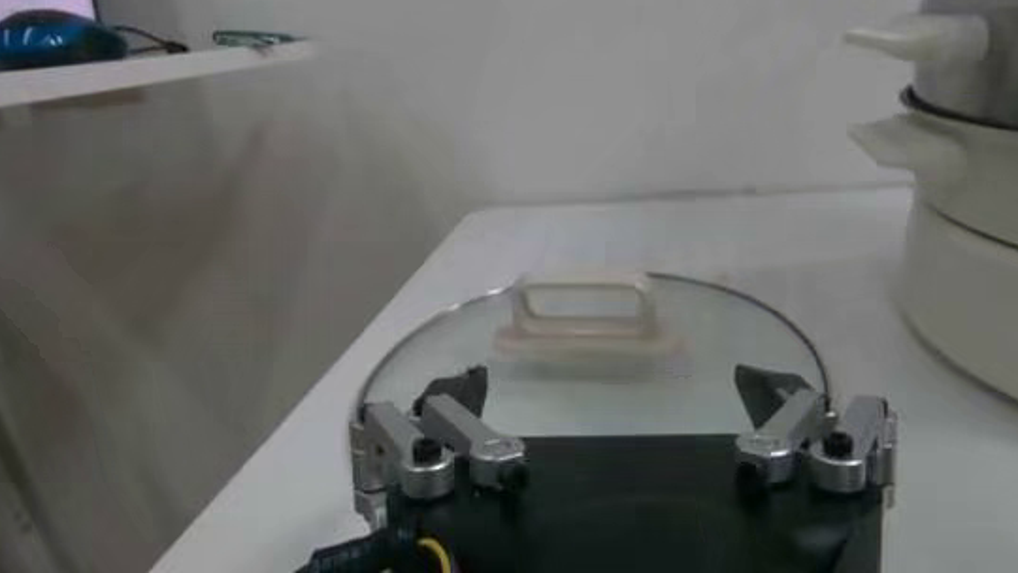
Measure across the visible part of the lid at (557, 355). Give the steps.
True span ≈ 28.7 cm
Edge pixels: (384, 358), (814, 351)
Span in pixels = √((814 − 384)² + (358 − 351)²) = 430 px
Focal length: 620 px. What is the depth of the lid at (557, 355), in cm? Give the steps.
Distance = focal length × true span ÷ span in pixels = 620 × 28.7 ÷ 430 = 41.4 cm
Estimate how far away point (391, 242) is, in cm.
78.1
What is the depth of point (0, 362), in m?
0.920
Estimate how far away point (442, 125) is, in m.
0.722
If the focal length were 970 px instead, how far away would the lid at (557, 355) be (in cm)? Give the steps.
Distance = focal length × true span ÷ span in pixels = 970 × 28.7 ÷ 430 = 64.7 cm
